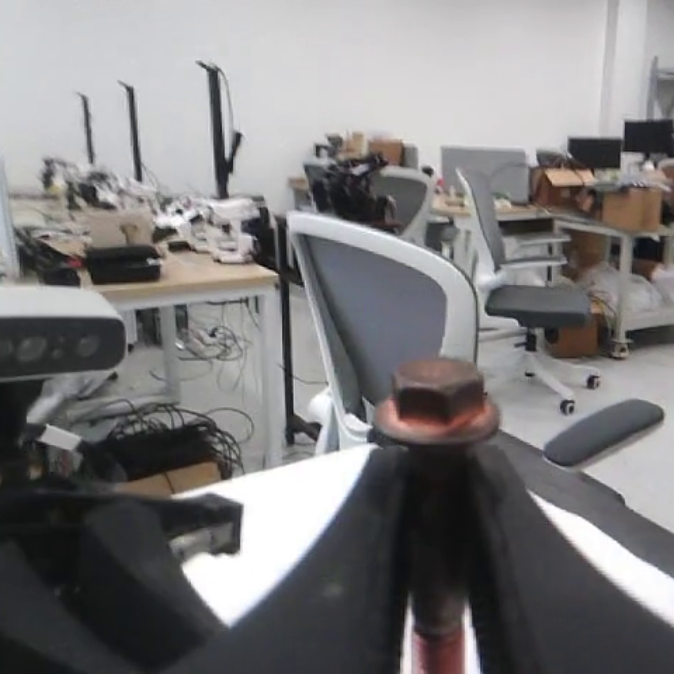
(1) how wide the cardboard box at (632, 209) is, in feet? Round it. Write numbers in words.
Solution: One foot
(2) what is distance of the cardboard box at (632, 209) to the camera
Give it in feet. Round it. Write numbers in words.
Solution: Twelve feet
